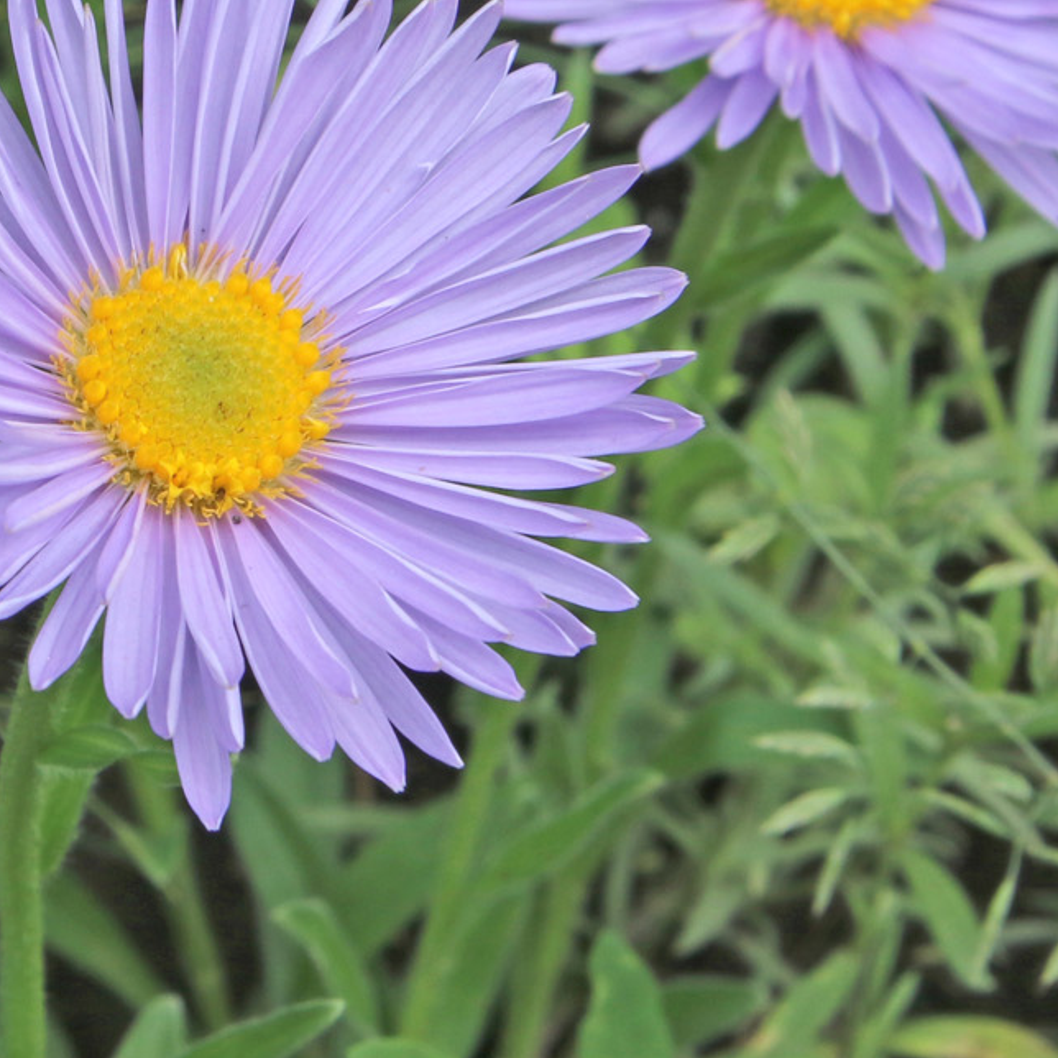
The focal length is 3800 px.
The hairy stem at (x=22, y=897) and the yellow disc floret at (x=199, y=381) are 25 mm apart.
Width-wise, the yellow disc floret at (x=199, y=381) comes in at 12 mm.
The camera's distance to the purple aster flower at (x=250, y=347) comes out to 180 mm.
